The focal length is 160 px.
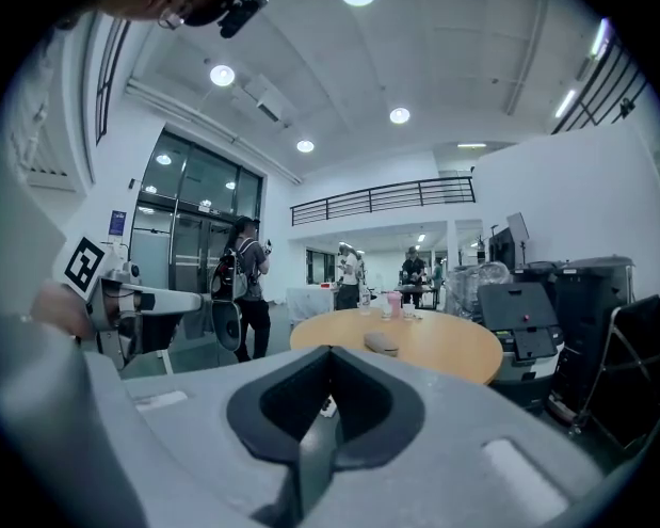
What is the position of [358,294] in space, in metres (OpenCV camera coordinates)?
(0.552, 0.595, 3.036)

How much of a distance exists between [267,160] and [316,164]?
76.18 inches

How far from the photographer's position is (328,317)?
3.357 ft

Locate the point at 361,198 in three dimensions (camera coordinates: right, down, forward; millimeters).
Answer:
(1024, -2088, 4911)

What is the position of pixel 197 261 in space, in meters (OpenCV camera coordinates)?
(-3.266, -0.053, 3.341)

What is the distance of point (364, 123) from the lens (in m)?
3.943

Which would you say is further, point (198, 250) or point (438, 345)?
point (198, 250)

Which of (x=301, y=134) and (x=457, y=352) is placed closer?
(x=457, y=352)

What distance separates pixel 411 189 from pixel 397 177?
2.142ft

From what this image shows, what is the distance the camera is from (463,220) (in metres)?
3.514

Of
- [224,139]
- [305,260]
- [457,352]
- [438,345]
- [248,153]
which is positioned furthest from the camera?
[305,260]

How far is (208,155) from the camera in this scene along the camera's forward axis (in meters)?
3.389

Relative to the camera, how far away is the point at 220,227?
12.637ft

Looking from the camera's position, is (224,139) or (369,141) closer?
(224,139)

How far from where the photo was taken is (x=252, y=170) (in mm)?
4610

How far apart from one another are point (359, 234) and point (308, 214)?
1988mm

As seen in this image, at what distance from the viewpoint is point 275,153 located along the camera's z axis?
4811 mm

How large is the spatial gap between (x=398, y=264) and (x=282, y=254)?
17.911ft

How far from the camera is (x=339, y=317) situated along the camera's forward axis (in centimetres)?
101.8

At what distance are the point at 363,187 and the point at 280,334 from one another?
4809mm

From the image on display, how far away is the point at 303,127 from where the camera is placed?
410.8 cm

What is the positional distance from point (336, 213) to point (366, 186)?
134.2 cm

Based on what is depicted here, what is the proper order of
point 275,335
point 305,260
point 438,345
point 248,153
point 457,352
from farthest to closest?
point 305,260
point 248,153
point 275,335
point 438,345
point 457,352
